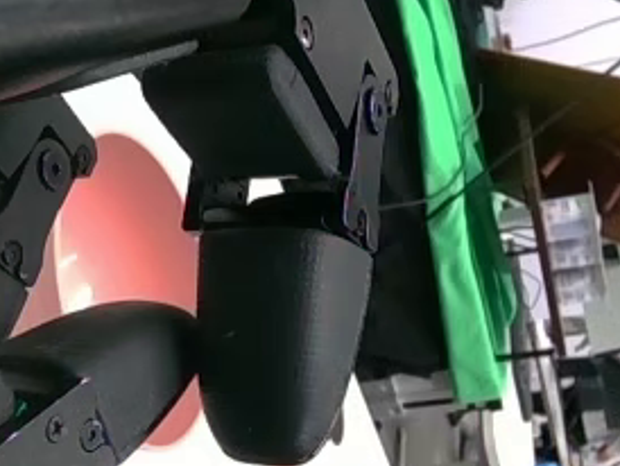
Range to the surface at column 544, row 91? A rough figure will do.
about 1256 millimetres
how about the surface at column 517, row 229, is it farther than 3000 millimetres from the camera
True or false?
false
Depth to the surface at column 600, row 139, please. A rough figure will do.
about 1194 millimetres
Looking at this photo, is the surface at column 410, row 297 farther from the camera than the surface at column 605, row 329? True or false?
false
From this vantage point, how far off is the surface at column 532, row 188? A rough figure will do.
about 1168 millimetres
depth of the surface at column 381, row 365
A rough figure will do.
about 1174 millimetres
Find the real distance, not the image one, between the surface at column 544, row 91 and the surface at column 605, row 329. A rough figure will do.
about 509 millimetres
